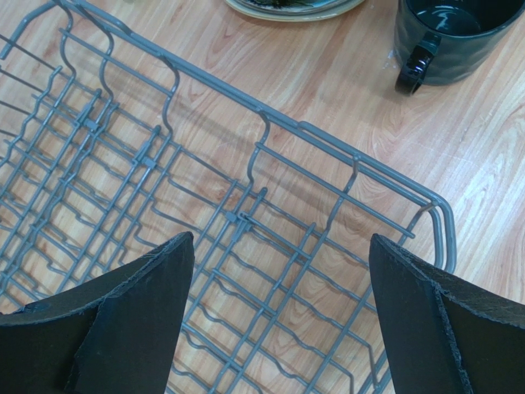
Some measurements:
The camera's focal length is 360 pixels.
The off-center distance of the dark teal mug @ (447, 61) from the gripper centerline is 5 inches to the right.
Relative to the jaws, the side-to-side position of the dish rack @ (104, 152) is 8 inches to the left.
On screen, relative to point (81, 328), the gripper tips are higher.
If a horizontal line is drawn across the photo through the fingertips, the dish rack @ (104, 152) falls above it.
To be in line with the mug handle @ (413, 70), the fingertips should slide 4 inches to the right.
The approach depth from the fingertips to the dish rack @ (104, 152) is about 8 inches.
